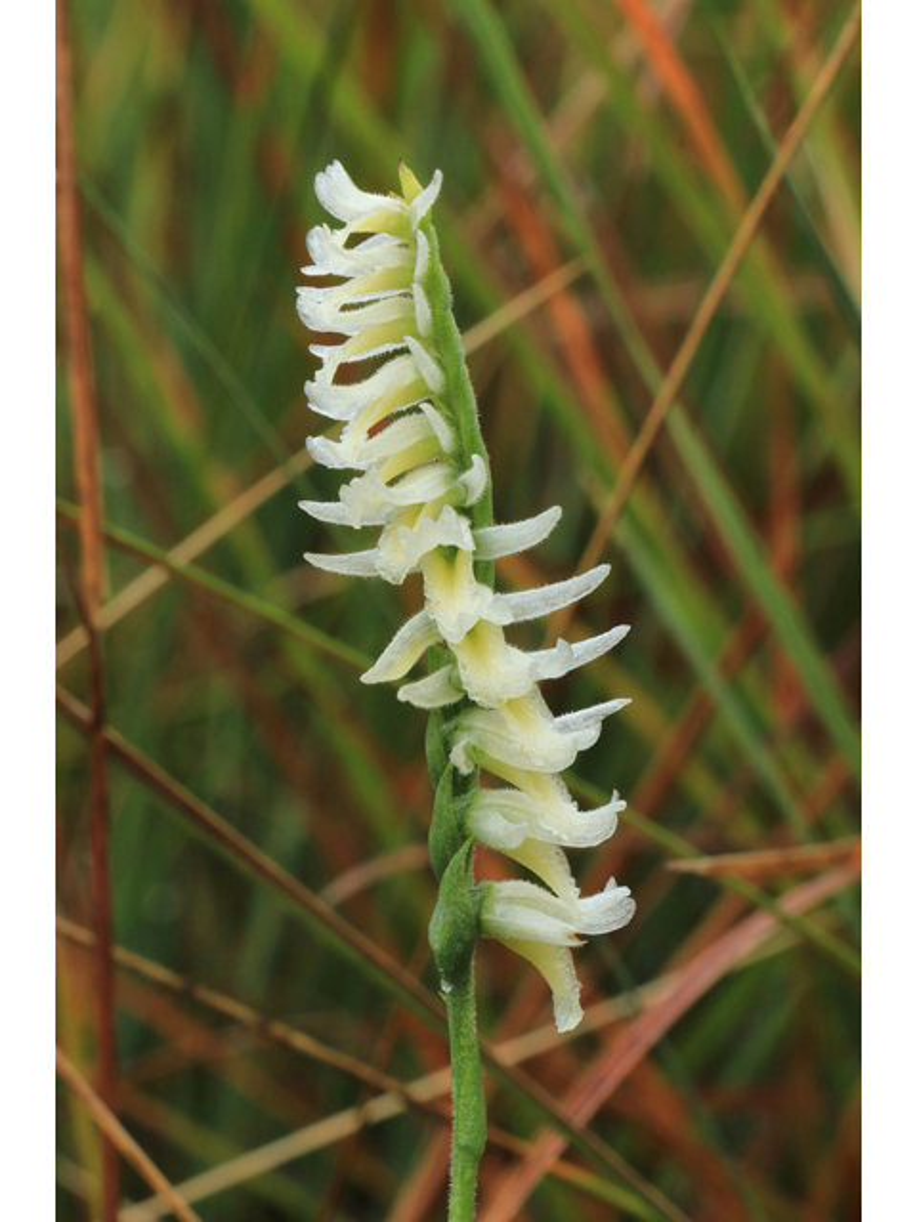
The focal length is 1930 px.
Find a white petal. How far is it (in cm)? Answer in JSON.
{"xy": [543, 816], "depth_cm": 13.3}
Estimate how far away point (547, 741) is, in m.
0.130
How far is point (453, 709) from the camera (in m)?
0.134
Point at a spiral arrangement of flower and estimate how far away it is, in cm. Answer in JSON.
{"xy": [459, 613], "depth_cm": 12.7}
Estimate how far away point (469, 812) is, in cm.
13.2
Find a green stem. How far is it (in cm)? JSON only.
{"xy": [465, 1096], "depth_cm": 13.0}
